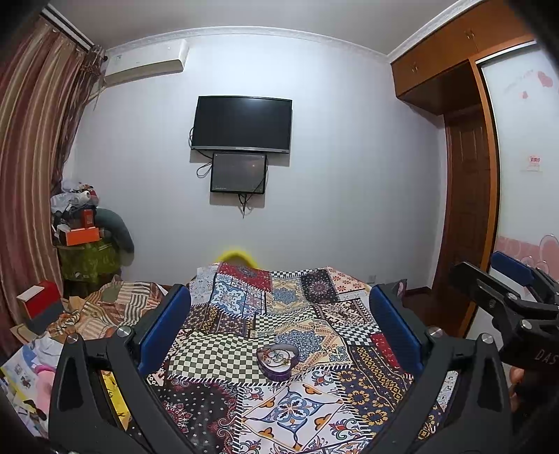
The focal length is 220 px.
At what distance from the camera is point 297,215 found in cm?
167.9

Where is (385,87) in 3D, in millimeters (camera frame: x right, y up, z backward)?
(1044, 1366, -1614)

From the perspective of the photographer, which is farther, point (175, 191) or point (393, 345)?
point (175, 191)

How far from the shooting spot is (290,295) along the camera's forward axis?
90.9 cm

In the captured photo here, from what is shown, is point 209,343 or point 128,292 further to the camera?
point 128,292

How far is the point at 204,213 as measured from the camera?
1575mm

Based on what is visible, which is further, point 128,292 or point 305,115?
point 305,115

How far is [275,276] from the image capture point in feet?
3.471

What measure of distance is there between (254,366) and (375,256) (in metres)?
1.704

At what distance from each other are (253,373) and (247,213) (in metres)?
1.305

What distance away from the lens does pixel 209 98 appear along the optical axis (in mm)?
1380

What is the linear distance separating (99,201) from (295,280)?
1781 millimetres

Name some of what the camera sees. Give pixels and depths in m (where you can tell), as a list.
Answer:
- curtain [31,156]
- patchwork cloth [286,415]
- TV [242,124]: 1.450 m
- small screen [239,173]: 1.497 m
- purple heart-shaped jewelry box [278,360]: 0.426 m

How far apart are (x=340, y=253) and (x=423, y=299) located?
1.195 m

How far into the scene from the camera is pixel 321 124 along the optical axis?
5.240ft

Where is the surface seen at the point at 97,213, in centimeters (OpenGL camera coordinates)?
(-132.1, 8.1, -113.6)

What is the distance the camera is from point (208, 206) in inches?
61.90

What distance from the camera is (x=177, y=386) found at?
325mm
